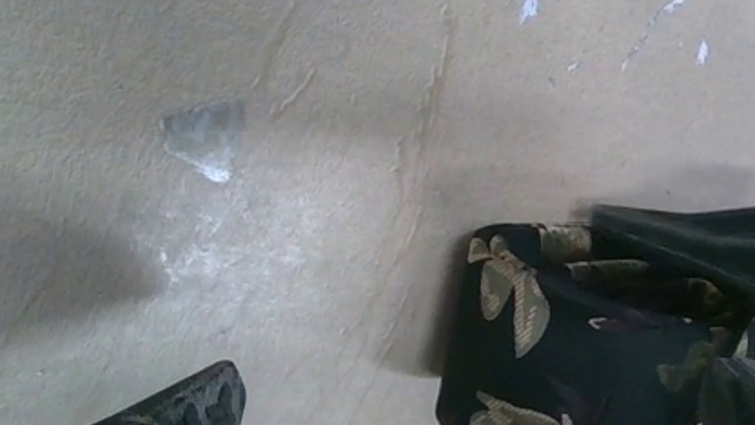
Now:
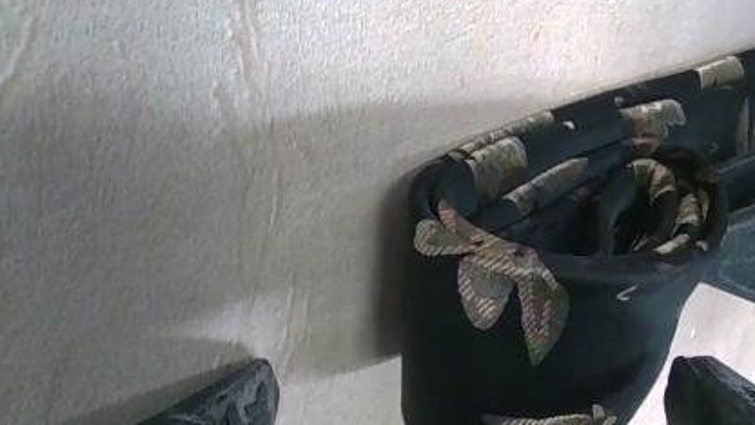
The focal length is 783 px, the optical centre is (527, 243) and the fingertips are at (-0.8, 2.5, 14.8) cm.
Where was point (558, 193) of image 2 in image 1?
[610, 276]
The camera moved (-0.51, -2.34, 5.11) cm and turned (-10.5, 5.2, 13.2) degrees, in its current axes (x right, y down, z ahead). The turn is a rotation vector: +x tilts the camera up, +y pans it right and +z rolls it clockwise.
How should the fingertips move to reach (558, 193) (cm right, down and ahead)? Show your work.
Match in image 1: (610, 276)
Lens distortion: small
With the camera's turn undone = (610, 276) rotated by (10.5, -5.2, -13.2) degrees = (528, 121)
Parallax in y = 121 - 193 = -72 px
Pixels from centre = 121 - 243 = -122 px
Depth = (focal length * move down - pixels from centre * move ahead) / parallax = (783 * (-2.34) - (-122) * 5.11) / (-72) = (-1832.22 - (-623.42)) / (-72) = -1208.8 / (-72) = 16.8 cm
Right of the camera = (x - centre x) * depth / focal length = (558 - 527) * 16.8 / 783 = 0.7 cm
Down from the camera = (y - centre y) * depth / focal length = (193 - 243) * 16.8 / 783 = -1.1 cm
Offset = (right, down, depth) - fingertips = (0.7, -1.1, 16.8) - (-0.8, 2.5, 14.8) = (1.5, -3.6, 2.0) cm
Between the fingers? no
